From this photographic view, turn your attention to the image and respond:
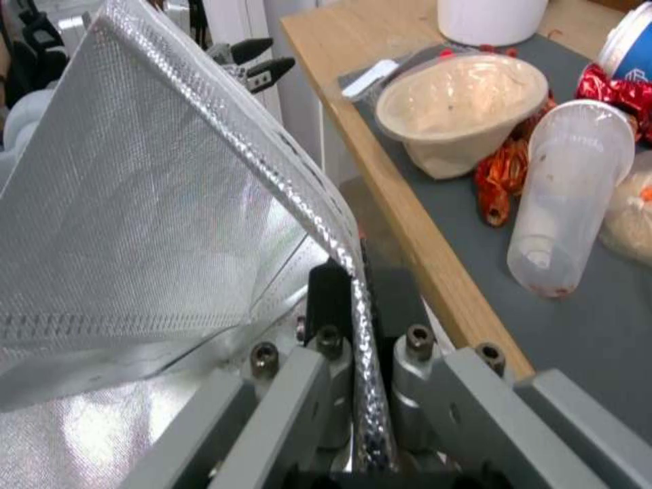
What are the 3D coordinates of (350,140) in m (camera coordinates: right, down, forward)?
(0.034, -0.118, 0.494)

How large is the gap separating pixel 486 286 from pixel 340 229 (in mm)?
254

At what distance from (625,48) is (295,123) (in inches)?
49.15

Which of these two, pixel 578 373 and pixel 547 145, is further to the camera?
pixel 547 145

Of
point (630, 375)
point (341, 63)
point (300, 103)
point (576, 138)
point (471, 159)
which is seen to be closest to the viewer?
point (630, 375)

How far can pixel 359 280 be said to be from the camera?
4.25 inches

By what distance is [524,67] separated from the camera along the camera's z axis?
419mm

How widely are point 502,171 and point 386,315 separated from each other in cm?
33.4

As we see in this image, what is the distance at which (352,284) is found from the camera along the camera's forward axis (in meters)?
0.108

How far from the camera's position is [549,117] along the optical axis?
0.336m

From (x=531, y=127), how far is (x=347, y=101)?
0.924ft

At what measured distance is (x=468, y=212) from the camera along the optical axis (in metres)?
0.374

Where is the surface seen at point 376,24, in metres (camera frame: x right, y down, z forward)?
(0.113, -0.388, 0.764)

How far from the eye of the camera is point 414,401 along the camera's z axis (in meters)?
0.090

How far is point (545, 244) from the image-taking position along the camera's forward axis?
270 millimetres

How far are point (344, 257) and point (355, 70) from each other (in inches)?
22.58

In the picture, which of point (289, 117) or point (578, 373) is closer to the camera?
point (578, 373)

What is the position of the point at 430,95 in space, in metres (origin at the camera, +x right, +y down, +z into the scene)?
(0.140, -0.153, 0.445)

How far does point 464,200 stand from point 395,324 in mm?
327

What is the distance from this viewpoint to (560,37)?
2.025 ft

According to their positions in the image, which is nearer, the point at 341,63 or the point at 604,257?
the point at 604,257

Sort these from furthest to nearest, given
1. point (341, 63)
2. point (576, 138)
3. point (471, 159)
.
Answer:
point (341, 63) → point (471, 159) → point (576, 138)

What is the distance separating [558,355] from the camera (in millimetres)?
268
